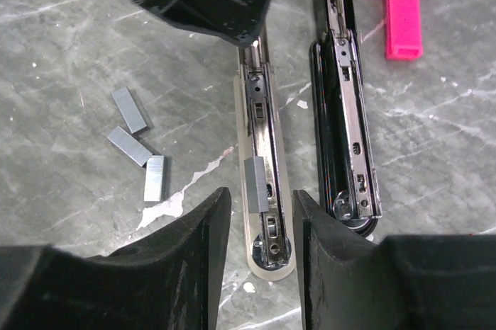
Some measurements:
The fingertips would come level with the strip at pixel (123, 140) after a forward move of 70 mm.
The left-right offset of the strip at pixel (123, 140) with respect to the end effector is 103 mm to the left.
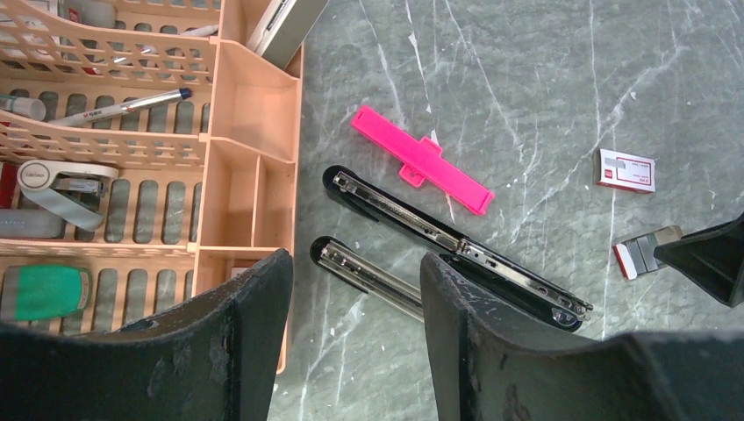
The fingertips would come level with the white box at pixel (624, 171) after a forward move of 218 mm.
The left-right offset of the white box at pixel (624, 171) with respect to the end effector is 283 mm to the right.
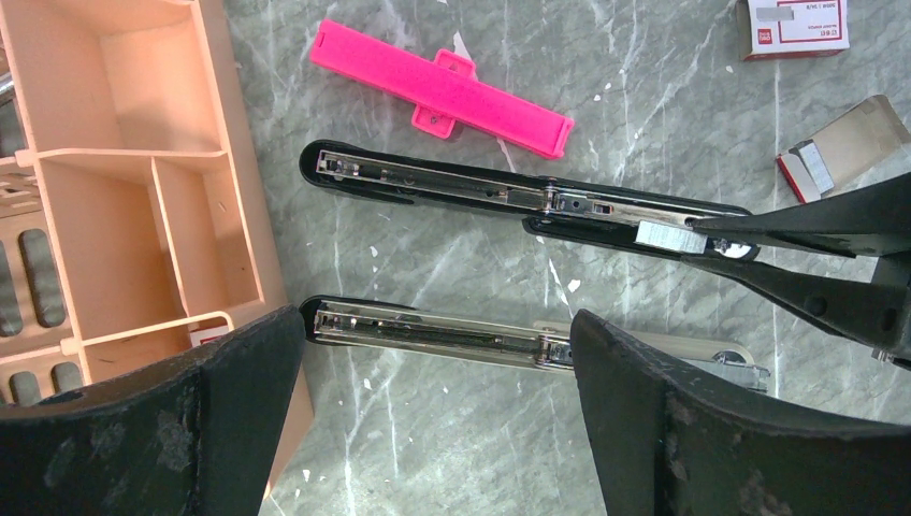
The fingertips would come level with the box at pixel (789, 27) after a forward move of 225 mm.
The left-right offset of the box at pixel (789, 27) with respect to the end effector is 220 mm to the right.
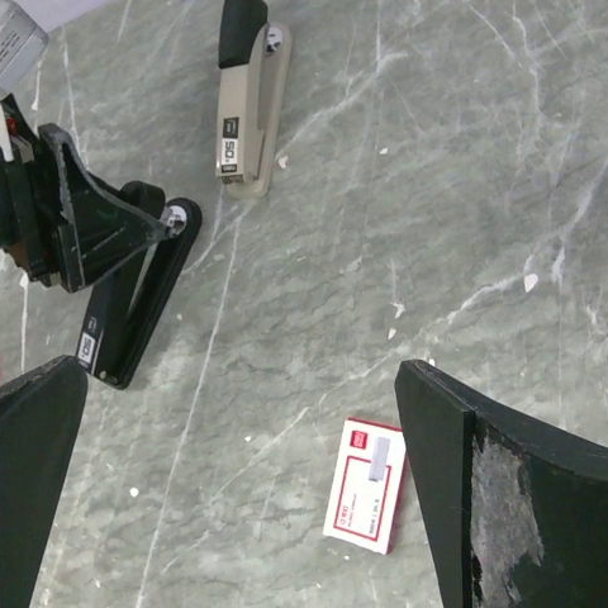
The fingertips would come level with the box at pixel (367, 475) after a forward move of 47 mm.
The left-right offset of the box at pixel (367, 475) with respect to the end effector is 68 mm to the right.
